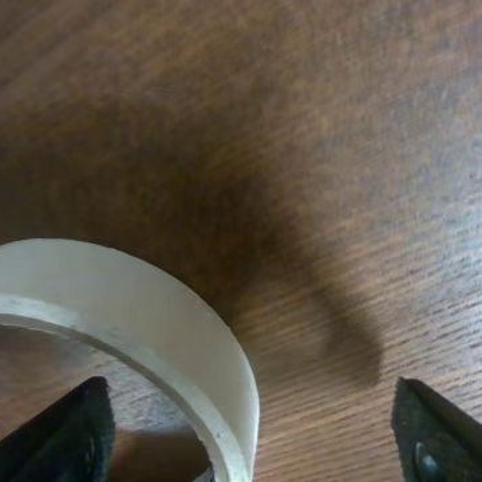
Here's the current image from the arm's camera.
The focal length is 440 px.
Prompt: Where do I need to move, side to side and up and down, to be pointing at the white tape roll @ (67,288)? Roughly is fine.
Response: 35 millimetres left; 29 millimetres up.

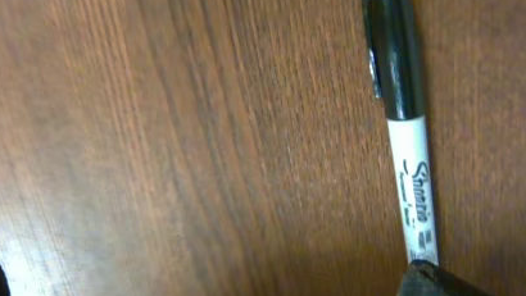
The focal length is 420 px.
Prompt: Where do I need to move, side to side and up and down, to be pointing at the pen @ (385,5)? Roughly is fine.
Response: 59 millimetres right; 50 millimetres up.

